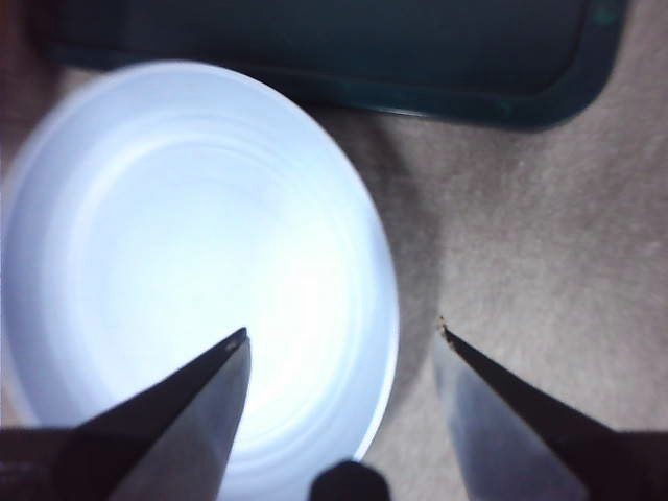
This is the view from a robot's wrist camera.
Query: Say the depth of point (624, 397). Give it in inches.
Result: Its depth is about 6.7 in.
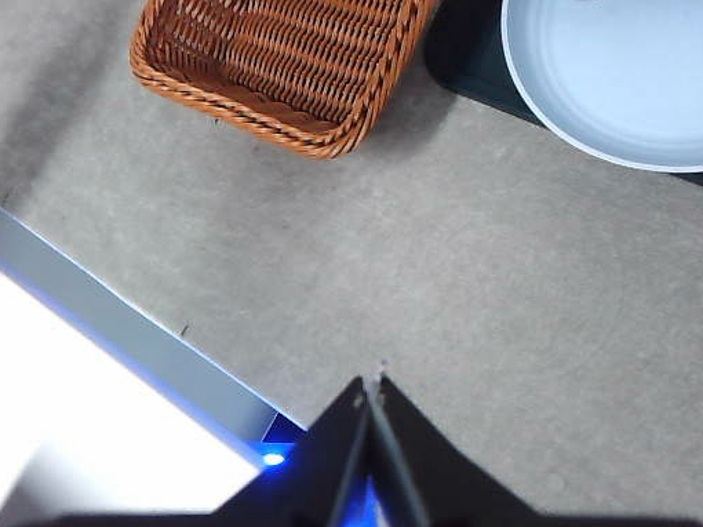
Query: Say the depth of point (430, 476). Give it in inches.
Result: Its depth is about 3.4 in.
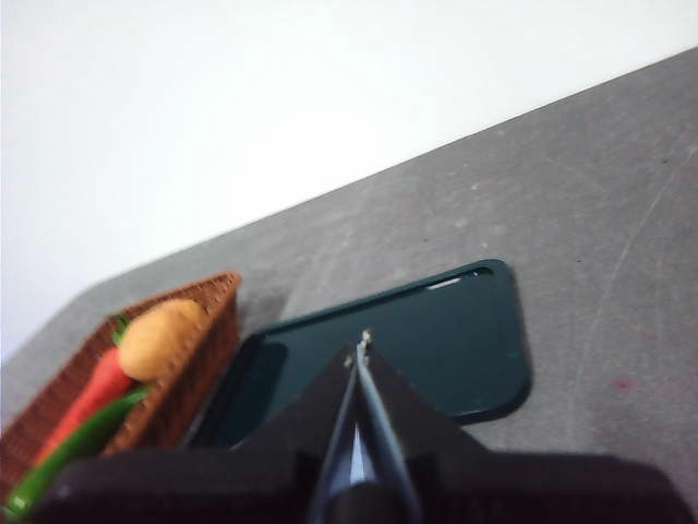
Query: Say the depth of point (648, 93). Give it in inches.
Result: Its depth is about 22.4 in.
